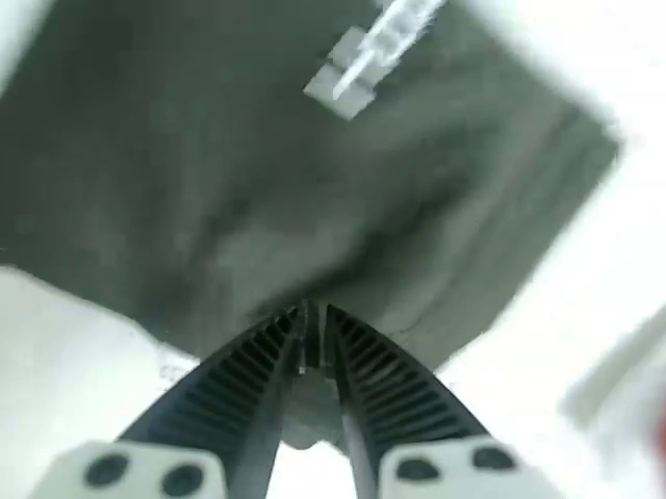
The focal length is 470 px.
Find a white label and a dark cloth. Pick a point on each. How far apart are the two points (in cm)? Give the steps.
White label: pixel (359, 68), depth ~ 15.5 cm
Dark cloth: pixel (313, 187), depth ~ 16.5 cm
Offset across the image ~ 4.1 cm
Depth offset = 16.5 - 15.5 = 1.0 cm
Distance = sqrt(offset across the image**2 + depth offset**2) = sqrt(4.1**2 + 1.0**2) = 4.2 cm
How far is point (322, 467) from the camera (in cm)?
19.3
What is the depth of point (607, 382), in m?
0.204
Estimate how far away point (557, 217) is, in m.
0.187
